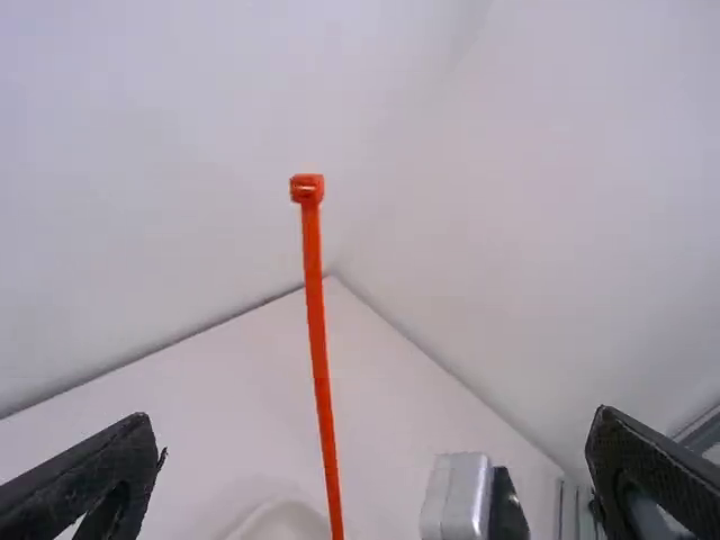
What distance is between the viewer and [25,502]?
0.06 m

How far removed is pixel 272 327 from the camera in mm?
815

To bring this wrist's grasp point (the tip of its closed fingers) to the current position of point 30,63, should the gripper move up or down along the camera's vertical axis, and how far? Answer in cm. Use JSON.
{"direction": "up", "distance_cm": 17.7}

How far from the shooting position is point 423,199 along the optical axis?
0.96 meters

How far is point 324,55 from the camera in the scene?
542 mm

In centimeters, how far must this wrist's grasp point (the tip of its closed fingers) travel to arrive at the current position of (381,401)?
74.7

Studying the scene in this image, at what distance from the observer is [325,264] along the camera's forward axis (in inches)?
40.56

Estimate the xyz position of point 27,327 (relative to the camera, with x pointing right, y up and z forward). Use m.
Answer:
(-0.339, -0.053, 0.431)

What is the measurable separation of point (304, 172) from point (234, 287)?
222 mm

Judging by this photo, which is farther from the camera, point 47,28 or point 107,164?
point 107,164

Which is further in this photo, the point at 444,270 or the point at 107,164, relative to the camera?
the point at 444,270

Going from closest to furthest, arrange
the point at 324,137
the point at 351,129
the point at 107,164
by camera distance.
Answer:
the point at 107,164 < the point at 324,137 < the point at 351,129

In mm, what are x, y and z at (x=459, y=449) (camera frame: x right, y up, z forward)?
(168, -328, 820)

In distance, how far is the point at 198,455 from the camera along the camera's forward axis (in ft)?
1.78

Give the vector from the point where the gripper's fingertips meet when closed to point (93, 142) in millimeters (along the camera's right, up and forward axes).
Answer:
(-232, 145, 271)

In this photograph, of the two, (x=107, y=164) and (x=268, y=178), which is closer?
(x=107, y=164)

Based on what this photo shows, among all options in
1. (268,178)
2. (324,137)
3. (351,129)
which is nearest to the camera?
(268,178)

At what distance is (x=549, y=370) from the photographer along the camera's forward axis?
3.037 ft

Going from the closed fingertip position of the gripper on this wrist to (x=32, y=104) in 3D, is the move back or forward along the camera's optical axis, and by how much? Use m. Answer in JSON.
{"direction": "forward", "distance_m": 0.215}

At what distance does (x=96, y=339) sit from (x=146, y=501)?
1.714 feet

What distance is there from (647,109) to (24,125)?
0.87 meters

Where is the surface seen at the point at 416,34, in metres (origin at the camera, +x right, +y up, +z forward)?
(0.074, 0.377, 0.685)

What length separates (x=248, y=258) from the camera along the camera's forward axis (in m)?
0.70

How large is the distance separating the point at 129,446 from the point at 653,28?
938 millimetres

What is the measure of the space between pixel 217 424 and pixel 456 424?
486 mm

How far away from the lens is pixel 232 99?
1.533 feet

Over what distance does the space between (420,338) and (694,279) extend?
549mm
